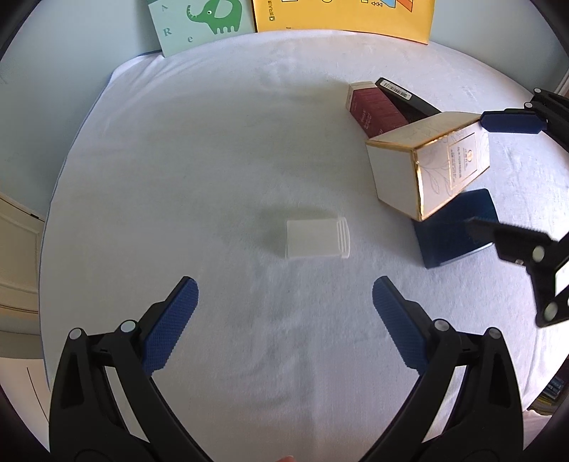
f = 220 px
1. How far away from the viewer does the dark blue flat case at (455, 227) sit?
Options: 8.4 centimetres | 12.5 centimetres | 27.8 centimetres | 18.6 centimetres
12.5 centimetres
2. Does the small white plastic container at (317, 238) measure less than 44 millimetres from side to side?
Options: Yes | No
Yes
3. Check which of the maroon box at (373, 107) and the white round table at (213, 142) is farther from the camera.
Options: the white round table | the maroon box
the white round table
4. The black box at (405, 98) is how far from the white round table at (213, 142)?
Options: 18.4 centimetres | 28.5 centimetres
18.4 centimetres
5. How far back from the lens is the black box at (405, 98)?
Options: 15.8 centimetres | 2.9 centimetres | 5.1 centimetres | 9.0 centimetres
15.8 centimetres
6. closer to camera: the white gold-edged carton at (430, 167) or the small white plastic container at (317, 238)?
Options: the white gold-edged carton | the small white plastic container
the white gold-edged carton
